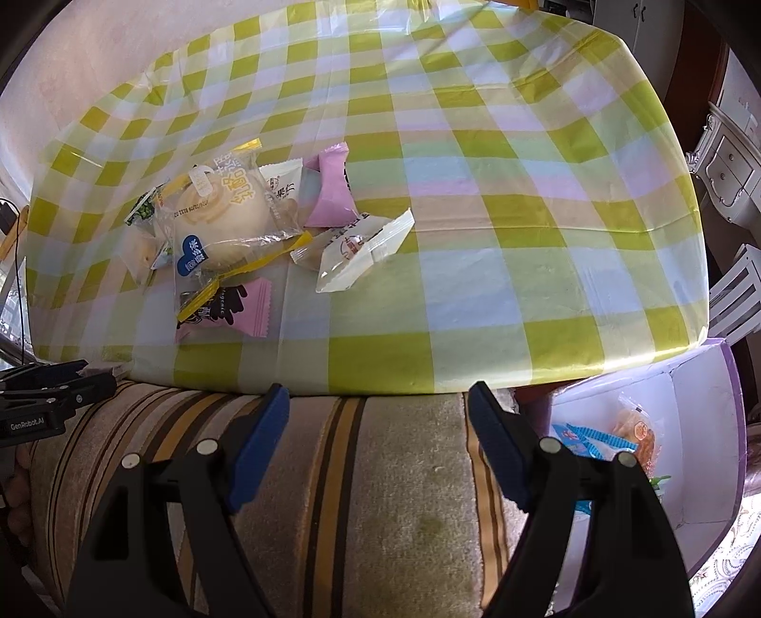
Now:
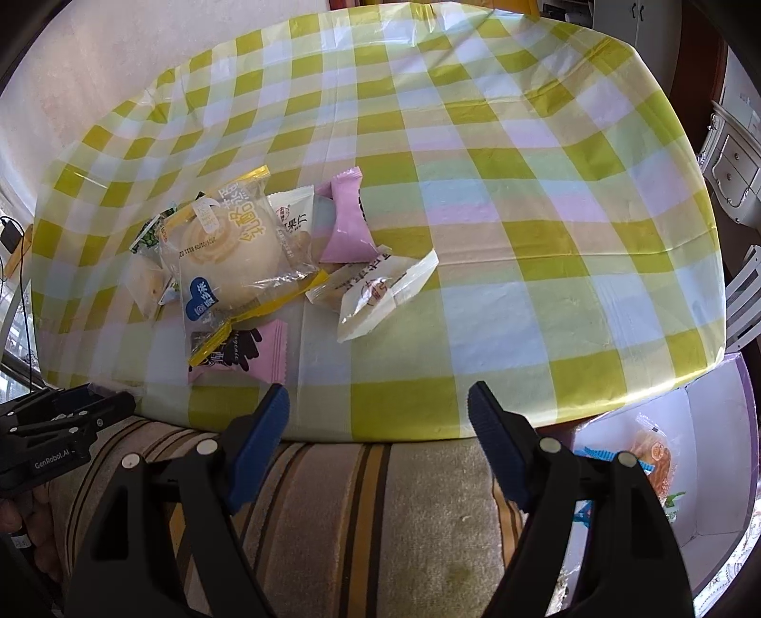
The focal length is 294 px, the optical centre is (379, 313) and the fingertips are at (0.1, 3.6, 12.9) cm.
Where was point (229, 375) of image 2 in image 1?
[214, 331]
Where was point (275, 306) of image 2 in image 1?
[260, 263]
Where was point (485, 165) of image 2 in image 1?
[469, 145]
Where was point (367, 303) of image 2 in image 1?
[345, 258]
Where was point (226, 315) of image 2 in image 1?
[214, 273]
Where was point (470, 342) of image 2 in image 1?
[446, 301]
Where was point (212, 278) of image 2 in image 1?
[203, 236]
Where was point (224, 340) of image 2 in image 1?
[211, 296]
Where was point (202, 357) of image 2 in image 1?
[190, 313]
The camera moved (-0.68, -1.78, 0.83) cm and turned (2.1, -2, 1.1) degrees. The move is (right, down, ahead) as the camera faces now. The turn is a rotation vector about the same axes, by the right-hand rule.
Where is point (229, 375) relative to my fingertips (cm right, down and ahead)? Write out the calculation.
In image 1: (214, 331)
Lens distortion: too large to triangulate
Estimated depth ≈ 16.8 cm
Right of the camera ≈ -9.7 cm
Down from the camera ≈ 4.0 cm
From the fingertips = (right, down, depth) - fingertips = (-9.7, 4.0, 16.8) - (0.1, 3.6, 12.9) = (-9.8, 0.4, 3.9) cm
Between the fingers? no
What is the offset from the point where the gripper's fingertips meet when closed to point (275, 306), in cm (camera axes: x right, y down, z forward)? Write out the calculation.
In image 1: (260, 263)
Lens distortion: too large to triangulate
Estimated depth ≈ 15.7 cm
Right of the camera ≈ -5.8 cm
Down from the camera ≈ -0.4 cm
From the fingertips = (right, down, depth) - fingertips = (-5.8, -0.4, 15.7) - (0.1, 3.6, 12.9) = (-5.9, -4.0, 2.8) cm
Between the fingers? no
